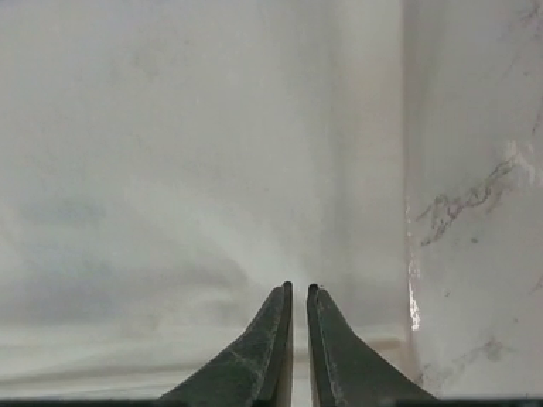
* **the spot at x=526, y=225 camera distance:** 183 millimetres
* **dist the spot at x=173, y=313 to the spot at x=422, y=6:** 132 millimetres
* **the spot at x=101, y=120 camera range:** 186 millimetres
